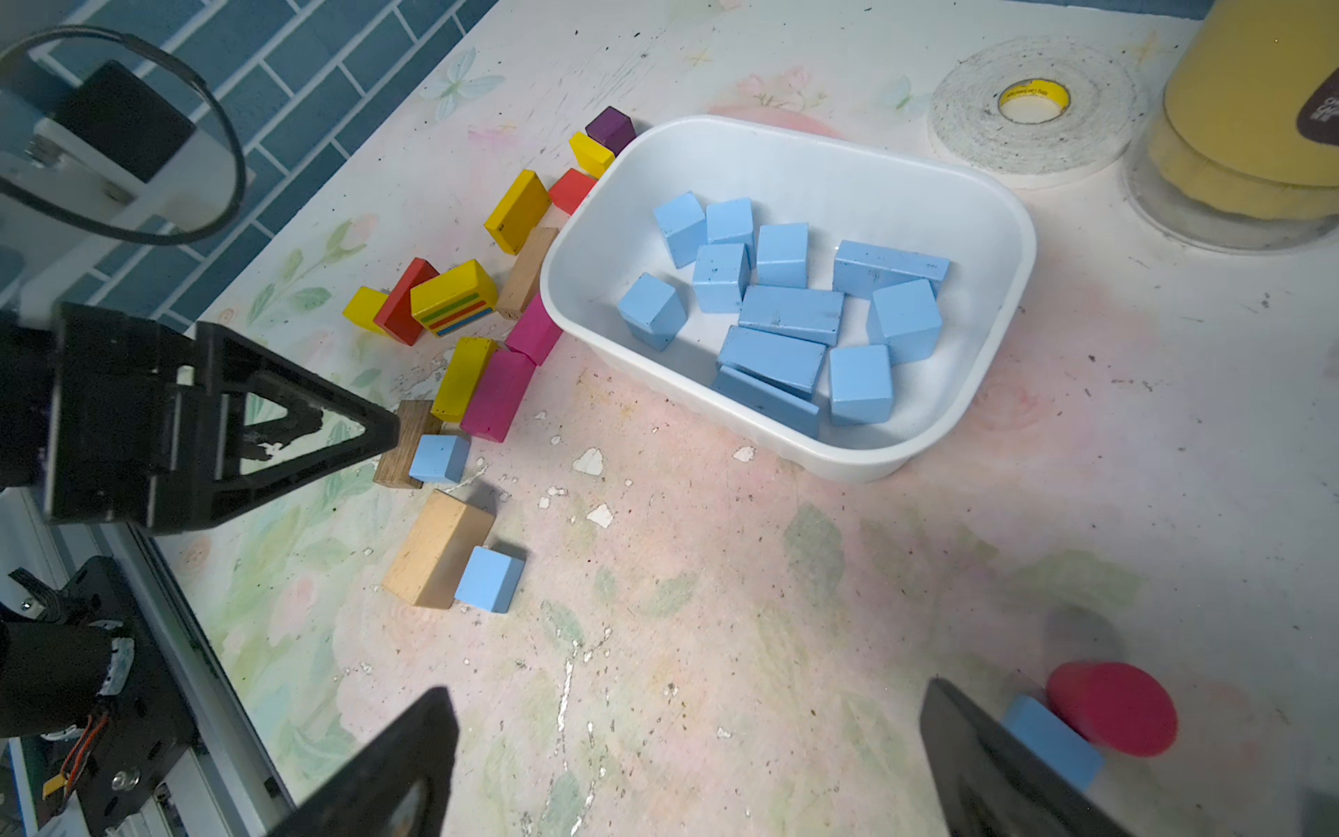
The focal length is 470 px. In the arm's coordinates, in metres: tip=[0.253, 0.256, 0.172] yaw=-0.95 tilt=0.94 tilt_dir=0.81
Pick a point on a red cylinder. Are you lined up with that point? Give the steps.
Red cylinder: at (1113, 706)
Spot straight below the gripper: (759, 690)
Error right in the picture ≈ 0.135 m
Error up in the picture ≈ -0.003 m
Picture right, in the arm's axes = (cos(yaw), sin(yaw)) = (cos(-0.95), sin(-0.95)) = (0.582, -0.813)
Picture up, in the arm's axes = (-sin(yaw), cos(yaw)) = (0.813, 0.582)
Move = error right × picture right + error up × picture up = 0.135 × (0.582, -0.813) + (-0.003) × (0.813, 0.582) = (0.076, -0.112) m
New position = tip + move = (0.253, 0.256) + (0.076, -0.112) = (0.329, 0.144) m
Length of the move = √(0.076² + (-0.112)²) = 0.135 m
Lined up (within 0.02 m)? 0.135 ≥ 0.02, so no
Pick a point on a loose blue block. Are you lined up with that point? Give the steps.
Loose blue block: at (1049, 739)
Spot straight below the gripper: (759, 690)
Error right in the picture ≈ 0.117 m
Error up in the picture ≈ -0.016 m
Picture right, in the arm's axes = (cos(yaw), sin(yaw)) = (cos(-0.95), sin(-0.95)) = (0.582, -0.813)
Picture up, in the arm's axes = (-sin(yaw), cos(yaw)) = (0.813, 0.582)
Move = error right × picture right + error up × picture up = 0.117 × (0.582, -0.813) + (-0.016) × (0.813, 0.582) = (0.055, -0.104) m
New position = tip + move = (0.253, 0.256) + (0.055, -0.104) = (0.308, 0.152) m
Length of the move = √(0.055² + (-0.104)²) = 0.118 m
Lined up (within 0.02 m)? 0.118 ≥ 0.02, so no
